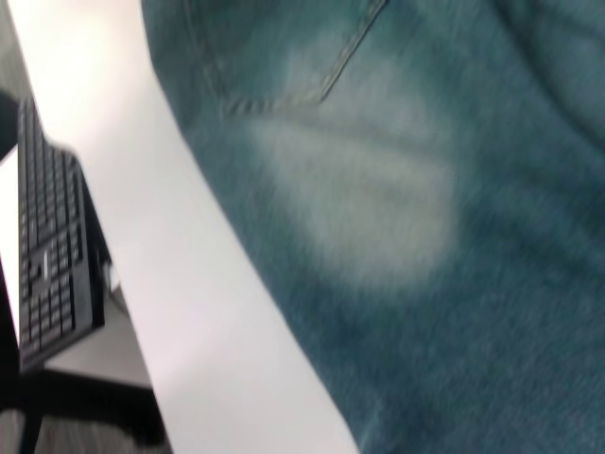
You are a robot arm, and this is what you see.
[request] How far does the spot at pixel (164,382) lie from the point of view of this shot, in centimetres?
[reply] About 29.9 cm from the camera.
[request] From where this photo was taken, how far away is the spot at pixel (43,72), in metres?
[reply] That's 0.500 m.
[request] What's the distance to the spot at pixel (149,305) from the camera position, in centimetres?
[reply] I'd estimate 32.6 cm.
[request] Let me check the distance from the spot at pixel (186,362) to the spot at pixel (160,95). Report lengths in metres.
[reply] They're about 0.193 m apart.
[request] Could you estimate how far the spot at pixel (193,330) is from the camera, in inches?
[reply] The spot at pixel (193,330) sits about 11.8 in away.
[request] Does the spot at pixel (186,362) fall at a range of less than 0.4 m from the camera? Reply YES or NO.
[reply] YES
